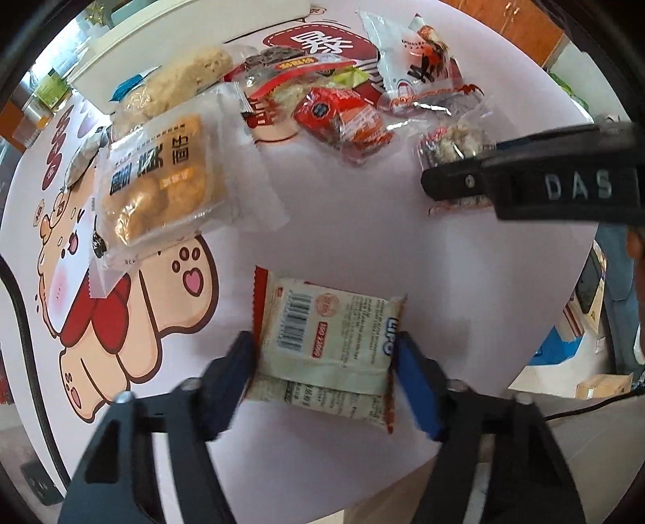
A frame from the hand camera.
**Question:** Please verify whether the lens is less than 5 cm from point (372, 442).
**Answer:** No.

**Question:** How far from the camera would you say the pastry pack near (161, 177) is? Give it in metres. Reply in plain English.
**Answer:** The distance between the lens and the pastry pack near (161, 177) is 0.094 m.

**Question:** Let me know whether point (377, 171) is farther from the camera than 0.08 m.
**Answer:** Yes.

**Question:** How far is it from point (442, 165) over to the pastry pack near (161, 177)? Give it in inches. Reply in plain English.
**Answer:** Point (442, 165) and the pastry pack near (161, 177) are 5.4 in apart.

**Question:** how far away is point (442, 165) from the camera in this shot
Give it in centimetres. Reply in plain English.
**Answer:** Seen from the camera, point (442, 165) lies at a depth of 10.3 cm.

